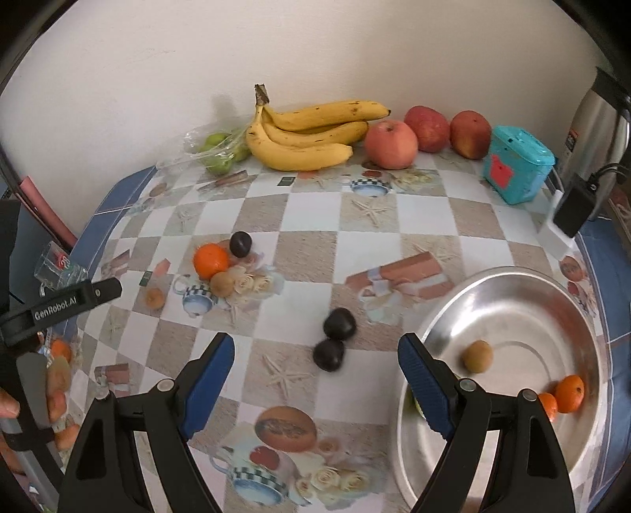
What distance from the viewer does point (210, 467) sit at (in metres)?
0.150

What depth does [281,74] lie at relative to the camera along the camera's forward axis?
1.041 feet

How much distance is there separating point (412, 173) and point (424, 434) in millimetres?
304

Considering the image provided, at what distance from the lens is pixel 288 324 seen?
0.217 metres

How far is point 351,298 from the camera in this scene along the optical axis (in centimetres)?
21.8

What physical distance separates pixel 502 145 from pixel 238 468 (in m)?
0.442

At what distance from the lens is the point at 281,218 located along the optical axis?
0.932ft

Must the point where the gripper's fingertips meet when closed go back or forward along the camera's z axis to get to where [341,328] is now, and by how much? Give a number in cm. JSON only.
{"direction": "forward", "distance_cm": 6.0}

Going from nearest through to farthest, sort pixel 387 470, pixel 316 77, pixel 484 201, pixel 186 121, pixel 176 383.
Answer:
pixel 176 383
pixel 387 470
pixel 484 201
pixel 316 77
pixel 186 121

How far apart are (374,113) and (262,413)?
396 millimetres

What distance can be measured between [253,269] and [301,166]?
0.162m

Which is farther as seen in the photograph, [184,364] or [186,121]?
[186,121]

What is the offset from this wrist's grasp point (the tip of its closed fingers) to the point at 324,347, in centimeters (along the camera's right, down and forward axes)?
(0.7, 2.2, 5.1)

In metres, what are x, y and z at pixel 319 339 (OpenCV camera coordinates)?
(0.004, 0.059, 0.204)

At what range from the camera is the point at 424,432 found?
14.3 centimetres

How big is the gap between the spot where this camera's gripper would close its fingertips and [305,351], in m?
0.079

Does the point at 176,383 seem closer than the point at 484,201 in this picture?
Yes

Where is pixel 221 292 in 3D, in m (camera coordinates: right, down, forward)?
(-0.094, 0.021, 0.232)

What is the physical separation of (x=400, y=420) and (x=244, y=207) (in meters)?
0.297

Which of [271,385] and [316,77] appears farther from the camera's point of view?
[316,77]

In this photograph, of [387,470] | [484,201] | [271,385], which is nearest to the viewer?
[387,470]

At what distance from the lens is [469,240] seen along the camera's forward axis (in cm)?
22.3

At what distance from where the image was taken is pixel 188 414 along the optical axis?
0.061 metres

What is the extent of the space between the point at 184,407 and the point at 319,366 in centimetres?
13.1

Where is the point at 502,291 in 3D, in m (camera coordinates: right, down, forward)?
(0.171, 0.018, 0.171)

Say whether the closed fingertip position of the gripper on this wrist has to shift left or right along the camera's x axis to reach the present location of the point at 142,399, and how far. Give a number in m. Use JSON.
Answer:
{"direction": "left", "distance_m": 0.060}

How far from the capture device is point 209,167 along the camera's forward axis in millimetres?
352
